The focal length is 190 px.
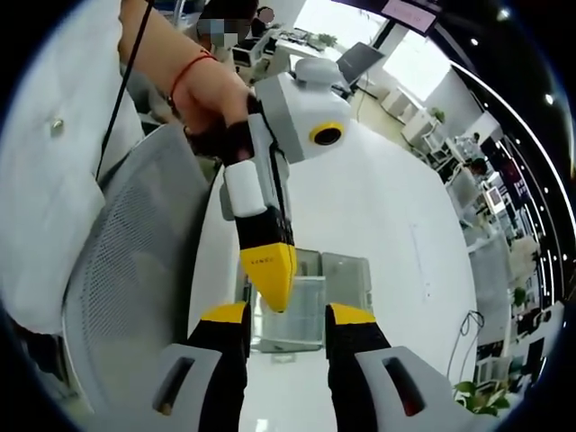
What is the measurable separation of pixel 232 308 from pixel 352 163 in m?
0.552

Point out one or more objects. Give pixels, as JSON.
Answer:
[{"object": "divider", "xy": [307, 320]}, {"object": "grey mesh chair", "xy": [135, 260]}]

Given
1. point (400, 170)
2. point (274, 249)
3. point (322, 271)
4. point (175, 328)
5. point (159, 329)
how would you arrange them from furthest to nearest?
point (400, 170), point (322, 271), point (175, 328), point (159, 329), point (274, 249)

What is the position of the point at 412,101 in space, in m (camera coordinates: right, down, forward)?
(2.730, -2.628, 2.924)

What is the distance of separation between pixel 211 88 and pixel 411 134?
157.18 inches

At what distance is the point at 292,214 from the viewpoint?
1.244 ft

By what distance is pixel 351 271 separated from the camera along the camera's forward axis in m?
0.335

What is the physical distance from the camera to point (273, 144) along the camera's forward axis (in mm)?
147

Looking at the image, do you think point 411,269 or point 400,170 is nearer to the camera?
point 411,269

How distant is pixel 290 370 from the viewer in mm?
238

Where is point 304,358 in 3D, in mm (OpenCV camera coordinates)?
(26, 229, 255)

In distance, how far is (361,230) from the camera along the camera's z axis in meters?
0.427

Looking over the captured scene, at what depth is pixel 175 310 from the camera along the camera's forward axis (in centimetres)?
22.9

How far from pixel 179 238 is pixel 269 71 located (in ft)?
9.503

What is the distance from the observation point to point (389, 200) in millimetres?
531

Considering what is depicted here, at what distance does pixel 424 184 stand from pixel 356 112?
2662mm

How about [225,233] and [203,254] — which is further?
[225,233]

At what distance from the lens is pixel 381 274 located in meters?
0.389
